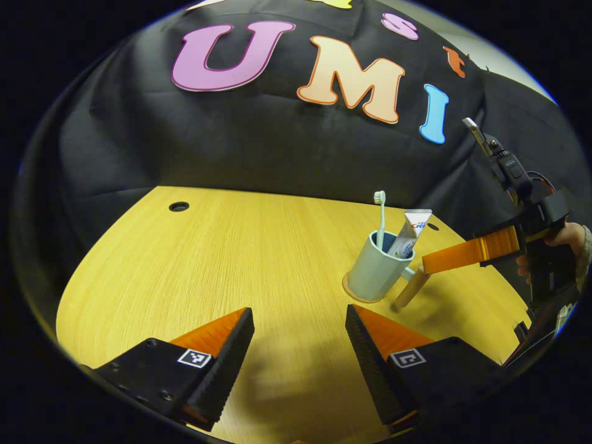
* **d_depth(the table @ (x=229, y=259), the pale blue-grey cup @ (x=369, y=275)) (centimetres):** 5.5
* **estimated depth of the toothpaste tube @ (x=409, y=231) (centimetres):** 22.2
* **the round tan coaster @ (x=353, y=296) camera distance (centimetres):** 28.8
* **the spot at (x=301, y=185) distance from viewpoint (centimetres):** 58.0
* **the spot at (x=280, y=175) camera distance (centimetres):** 54.8
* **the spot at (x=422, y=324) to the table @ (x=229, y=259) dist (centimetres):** 35.7
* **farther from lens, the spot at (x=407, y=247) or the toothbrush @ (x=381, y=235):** toothbrush @ (x=381, y=235)
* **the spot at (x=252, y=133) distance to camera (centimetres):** 45.7
